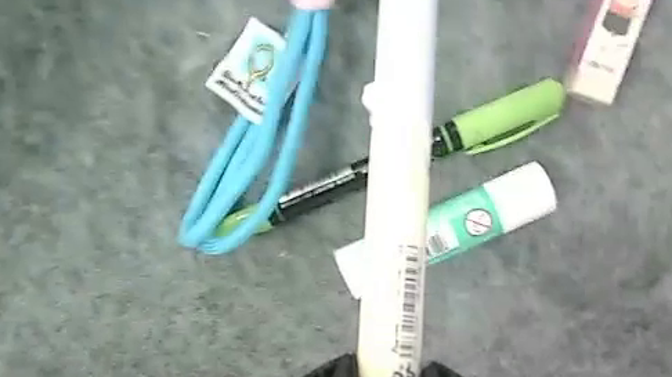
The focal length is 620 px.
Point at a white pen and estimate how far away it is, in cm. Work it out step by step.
Location: (397, 198)
Edge pixels: (366, 224), (427, 227)
Size in pixels = √((427 - 366)² + (227 - 224)²) = 61 px
Physical size ≈ 1.3 cm
Depth = focal length × physical size / size in pixels = 620 × 1.3 / 61 = 13.2 cm
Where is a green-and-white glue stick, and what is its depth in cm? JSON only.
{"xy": [480, 216], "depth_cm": 22.1}
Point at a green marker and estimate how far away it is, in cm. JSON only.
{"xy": [459, 136], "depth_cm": 22.3}
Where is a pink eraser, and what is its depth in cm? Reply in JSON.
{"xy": [618, 20], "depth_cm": 22.0}
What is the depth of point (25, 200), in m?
0.225
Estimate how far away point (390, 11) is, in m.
0.136
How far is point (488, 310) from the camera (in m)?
0.246
